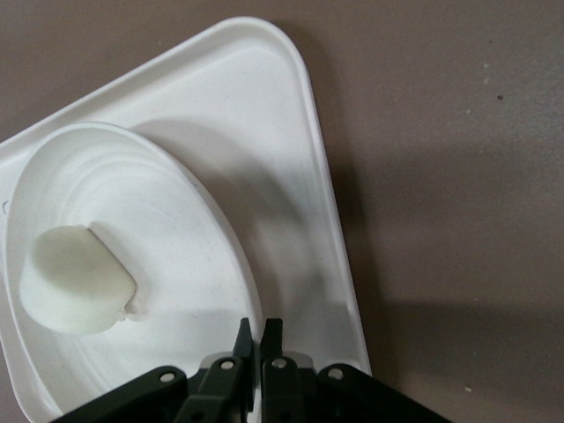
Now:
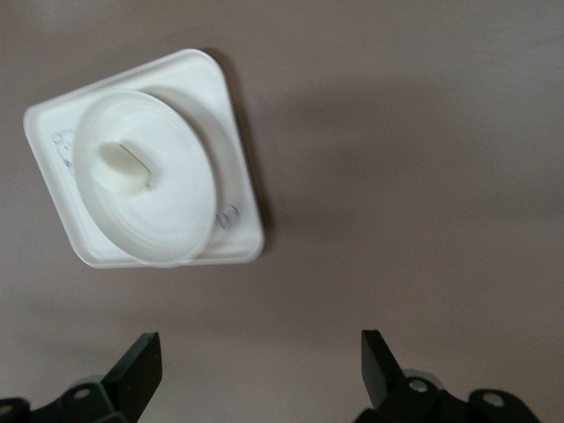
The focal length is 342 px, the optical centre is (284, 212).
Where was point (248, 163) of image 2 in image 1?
[355, 279]
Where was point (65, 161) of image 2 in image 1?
[3, 256]
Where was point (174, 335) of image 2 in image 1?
out of view
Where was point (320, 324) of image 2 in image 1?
out of view
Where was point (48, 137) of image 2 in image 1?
out of view
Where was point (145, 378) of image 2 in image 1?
on the gripper
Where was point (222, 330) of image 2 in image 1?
out of view
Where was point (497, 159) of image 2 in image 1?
out of view
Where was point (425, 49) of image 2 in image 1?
out of view
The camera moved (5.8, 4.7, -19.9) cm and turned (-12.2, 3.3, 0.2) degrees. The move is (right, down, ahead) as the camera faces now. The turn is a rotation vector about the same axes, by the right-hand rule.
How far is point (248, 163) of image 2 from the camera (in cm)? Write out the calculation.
Match in image 1: (355, 279)
Lens distortion: small
With the camera's turn undone = (355, 279) rotated by (12.2, -3.3, -0.2) degrees = (334, 205)
Shift in x = 334 - 248 = 86 px
Pixels from centre = 334 - 284 = 50 px
Depth = (focal length × move right - pixels from centre × move ahead) / shift = (342 × 5.8 - 50 × (-19.9)) / 86 = (1983.6 - (-995)) / 86 = 2978.6 / 86 = 34.6 cm
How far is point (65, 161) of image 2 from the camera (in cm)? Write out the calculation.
Match in image 1: (3, 256)
Lens distortion: small
With the camera's turn undone = (3, 256) rotated by (12.2, -3.3, -0.2) degrees = (-30, 184)
Shift in x = -30 - 65 = -95 px
Pixels from centre = -30 - 284 = -314 px
Depth = (focal length × move right - pixels from centre × move ahead) / shift = (342 × 5.8 - (-314) × (-19.9)) / (-95) = (1983.6 - 6248.6) / (-95) = -4265 / (-95) = 44.9 cm
